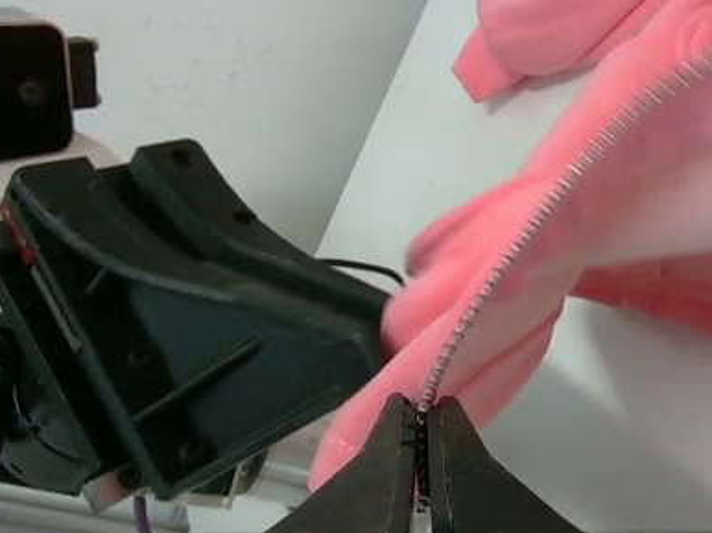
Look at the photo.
I want to know how far pixel (462, 360) is from the camera.

Pixel (462, 360) sits 14.3 cm from the camera.

What is the depth value of pixel (559, 430)?

Looking through the camera, pixel (559, 430) is about 33.1 cm away.

Would pixel (159, 286) be farther from the viewpoint than pixel (639, 509)?

No

Guess how far pixel (554, 67) is from the lens.

The z-distance from the camera to pixel (554, 67) is 42.8 cm.

Which is the more distant of pixel (237, 220) and pixel (307, 115)?

Ranking pixel (237, 220) and pixel (307, 115) by depth, the farther comes out as pixel (307, 115).

what is distance between pixel (307, 115) and pixel (559, 430)

Going straight from pixel (307, 115) to pixel (559, 430) covers 50.9 cm.

